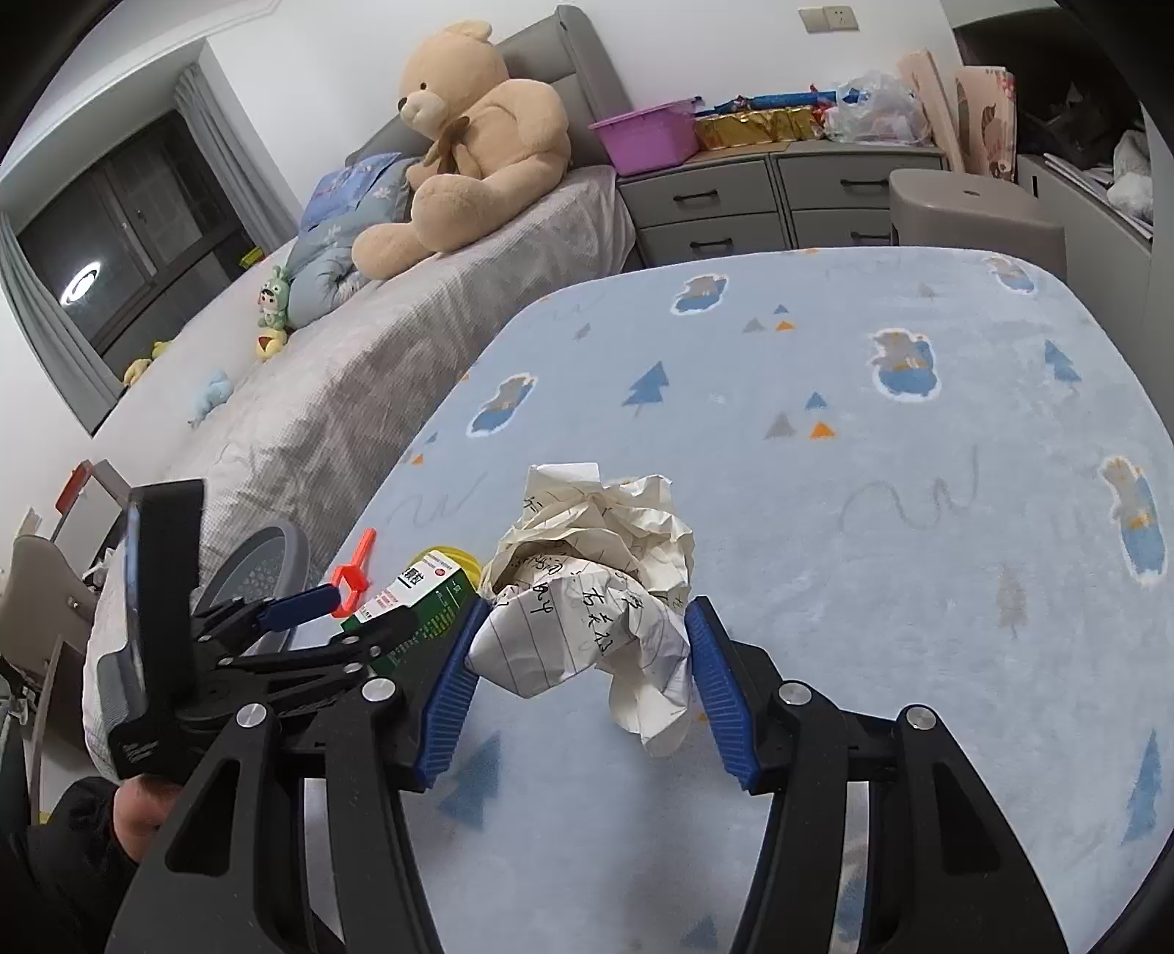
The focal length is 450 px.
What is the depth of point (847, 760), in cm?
5.4
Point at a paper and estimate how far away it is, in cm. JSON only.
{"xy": [585, 584], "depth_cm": 10.5}
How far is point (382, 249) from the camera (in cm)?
100.0
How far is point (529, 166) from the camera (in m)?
0.942
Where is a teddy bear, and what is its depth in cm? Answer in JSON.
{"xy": [499, 150], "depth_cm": 99.1}
